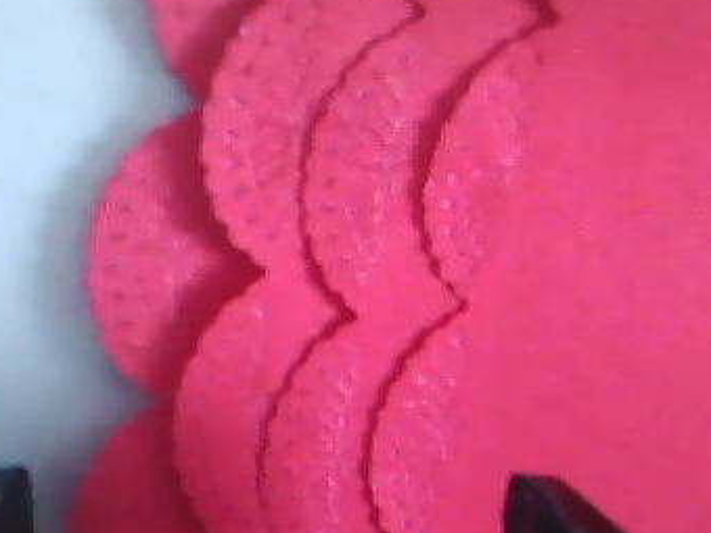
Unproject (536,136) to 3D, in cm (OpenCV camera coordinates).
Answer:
(2.3, -1.7, 13.4)

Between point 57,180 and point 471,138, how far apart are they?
0.05 metres

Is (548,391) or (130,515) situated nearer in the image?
(130,515)

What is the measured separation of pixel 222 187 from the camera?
0.393 ft

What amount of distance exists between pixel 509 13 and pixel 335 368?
48mm

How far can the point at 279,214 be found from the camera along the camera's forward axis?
0.405ft

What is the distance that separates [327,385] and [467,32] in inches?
1.83

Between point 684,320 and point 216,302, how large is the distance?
73mm

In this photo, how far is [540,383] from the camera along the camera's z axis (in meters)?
0.14

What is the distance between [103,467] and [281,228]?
0.117ft

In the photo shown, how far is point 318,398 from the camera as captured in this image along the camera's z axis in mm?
130

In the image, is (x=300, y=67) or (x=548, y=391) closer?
(x=300, y=67)

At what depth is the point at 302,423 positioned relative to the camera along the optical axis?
130 millimetres

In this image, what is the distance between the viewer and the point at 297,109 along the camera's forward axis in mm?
121

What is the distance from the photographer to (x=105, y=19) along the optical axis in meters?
0.12

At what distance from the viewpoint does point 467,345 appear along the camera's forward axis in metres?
0.14

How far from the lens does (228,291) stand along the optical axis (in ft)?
0.41

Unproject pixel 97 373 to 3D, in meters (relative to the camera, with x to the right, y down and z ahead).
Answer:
(-0.032, 0.013, 0.126)

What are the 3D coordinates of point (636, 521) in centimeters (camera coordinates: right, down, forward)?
(4.2, 3.8, 15.9)

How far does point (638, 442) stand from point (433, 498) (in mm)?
35
